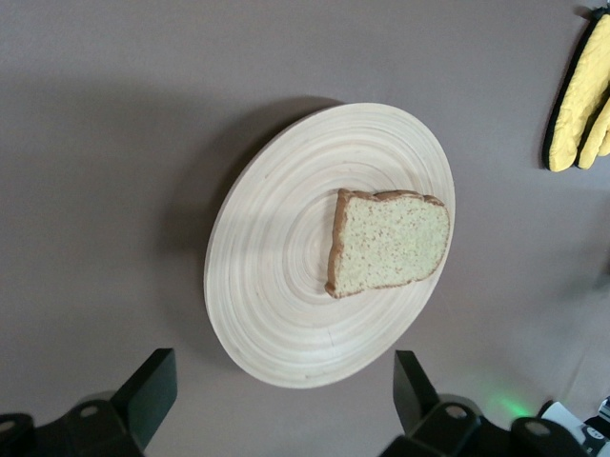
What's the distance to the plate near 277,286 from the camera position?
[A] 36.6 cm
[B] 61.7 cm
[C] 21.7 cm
A
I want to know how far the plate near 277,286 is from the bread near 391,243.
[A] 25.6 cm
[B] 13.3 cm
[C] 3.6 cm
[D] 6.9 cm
B
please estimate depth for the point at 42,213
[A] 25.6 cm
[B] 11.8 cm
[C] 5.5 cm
A
